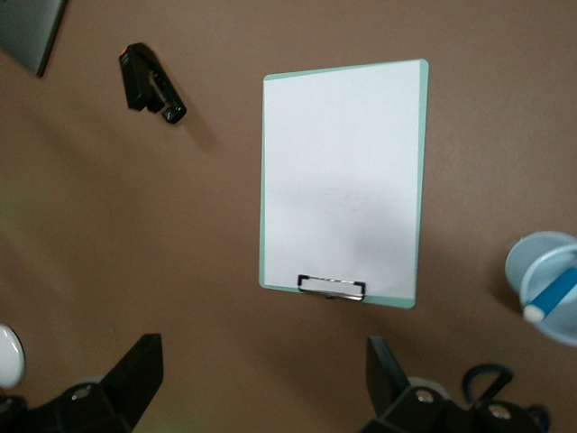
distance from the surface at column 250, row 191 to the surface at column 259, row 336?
Close to 0.221 metres.
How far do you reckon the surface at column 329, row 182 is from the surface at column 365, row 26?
Looks like 0.204 metres.
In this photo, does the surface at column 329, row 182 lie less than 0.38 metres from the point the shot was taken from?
no
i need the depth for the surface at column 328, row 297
Its depth is about 0.488 metres.
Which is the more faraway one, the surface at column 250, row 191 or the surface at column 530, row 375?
Looks like the surface at column 250, row 191.
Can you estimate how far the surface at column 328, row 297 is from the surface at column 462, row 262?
Close to 0.179 metres.
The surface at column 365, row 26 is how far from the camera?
Approximately 0.444 metres.
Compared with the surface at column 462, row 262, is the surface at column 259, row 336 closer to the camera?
no
